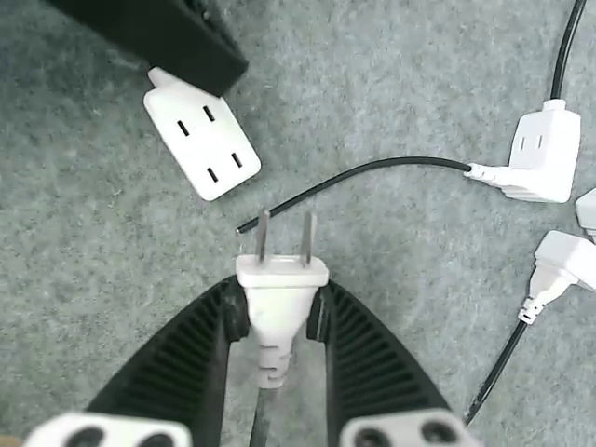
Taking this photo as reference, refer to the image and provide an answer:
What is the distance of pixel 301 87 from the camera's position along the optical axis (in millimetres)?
203

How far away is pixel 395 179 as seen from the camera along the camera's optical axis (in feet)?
0.742

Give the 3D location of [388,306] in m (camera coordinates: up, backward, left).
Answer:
(-0.047, -0.236, -0.046)

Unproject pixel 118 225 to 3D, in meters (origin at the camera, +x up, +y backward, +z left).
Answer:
(-0.001, -0.186, 0.083)

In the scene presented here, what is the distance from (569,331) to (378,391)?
0.261 m

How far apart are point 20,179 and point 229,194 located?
8.5cm

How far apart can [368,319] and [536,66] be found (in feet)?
0.706

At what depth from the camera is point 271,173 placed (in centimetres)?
20.5

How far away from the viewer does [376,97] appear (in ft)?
0.709

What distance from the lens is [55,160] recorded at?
0.575 ft

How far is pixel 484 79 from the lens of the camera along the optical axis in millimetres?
236

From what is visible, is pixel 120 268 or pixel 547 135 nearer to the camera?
pixel 120 268

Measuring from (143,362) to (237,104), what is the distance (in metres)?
0.135

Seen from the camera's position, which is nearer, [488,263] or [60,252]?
[60,252]

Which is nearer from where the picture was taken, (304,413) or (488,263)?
(304,413)

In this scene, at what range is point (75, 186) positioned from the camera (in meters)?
0.179

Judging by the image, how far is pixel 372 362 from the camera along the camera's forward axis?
3.72 inches
